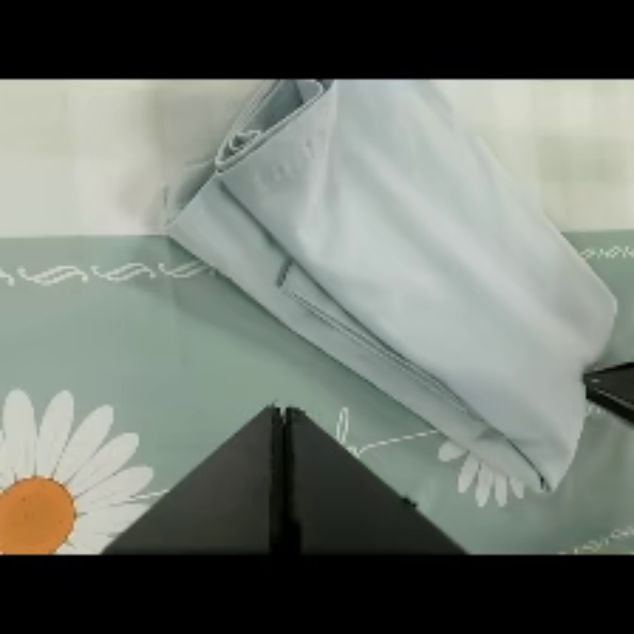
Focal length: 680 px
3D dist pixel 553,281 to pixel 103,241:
13.5 inches
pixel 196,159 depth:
14.5 inches
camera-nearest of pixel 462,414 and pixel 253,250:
pixel 253,250
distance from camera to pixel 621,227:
22.7 inches
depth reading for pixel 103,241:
13.4 inches
